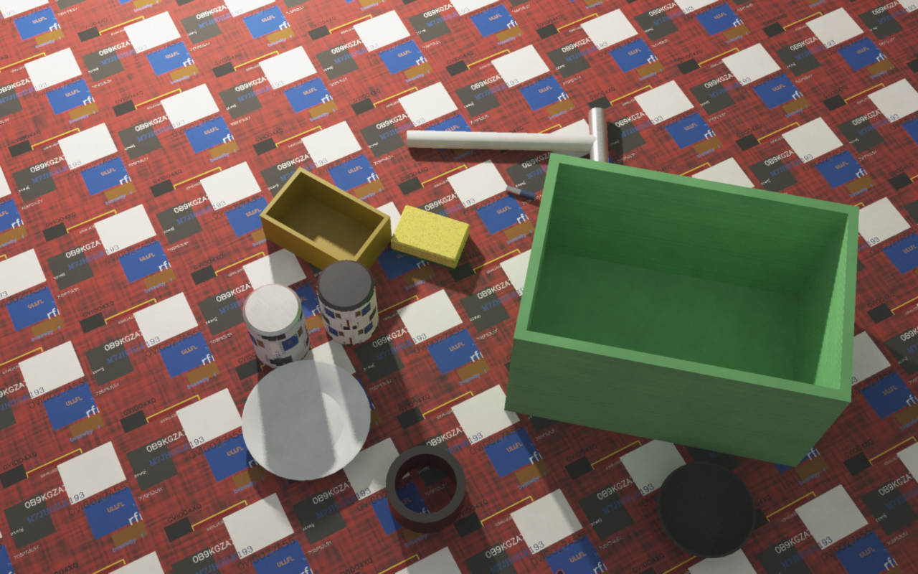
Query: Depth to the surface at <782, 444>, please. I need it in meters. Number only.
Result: 1.39
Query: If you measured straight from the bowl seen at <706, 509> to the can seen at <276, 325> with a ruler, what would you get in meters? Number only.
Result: 0.58
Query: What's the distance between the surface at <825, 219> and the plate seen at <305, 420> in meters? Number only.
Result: 0.70
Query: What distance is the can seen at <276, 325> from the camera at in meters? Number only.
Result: 1.41
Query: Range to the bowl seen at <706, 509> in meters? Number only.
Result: 1.41
